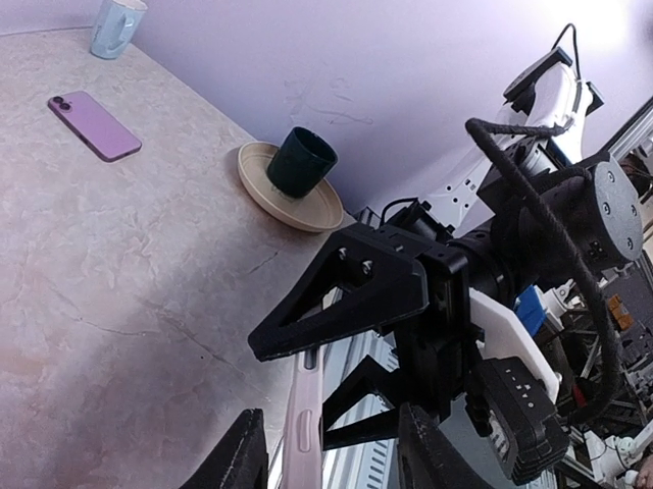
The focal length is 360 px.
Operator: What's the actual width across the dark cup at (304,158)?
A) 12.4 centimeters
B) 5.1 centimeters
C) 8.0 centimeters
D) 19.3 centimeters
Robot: C
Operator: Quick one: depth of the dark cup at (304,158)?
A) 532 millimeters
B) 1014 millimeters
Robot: A
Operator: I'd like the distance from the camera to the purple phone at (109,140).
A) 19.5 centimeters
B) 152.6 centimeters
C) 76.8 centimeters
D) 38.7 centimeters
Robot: D
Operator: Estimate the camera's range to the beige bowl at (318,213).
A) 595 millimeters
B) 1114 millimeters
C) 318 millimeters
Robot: A
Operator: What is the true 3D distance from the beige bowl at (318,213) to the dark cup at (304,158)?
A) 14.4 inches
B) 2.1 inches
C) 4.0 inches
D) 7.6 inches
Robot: C
